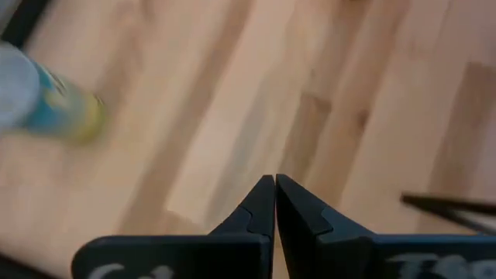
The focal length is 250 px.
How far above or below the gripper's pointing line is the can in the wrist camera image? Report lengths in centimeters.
up: 1.1 cm

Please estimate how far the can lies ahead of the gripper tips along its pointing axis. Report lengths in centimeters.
about 11.0 cm

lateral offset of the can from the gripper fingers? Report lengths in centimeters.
left: 18.2 cm

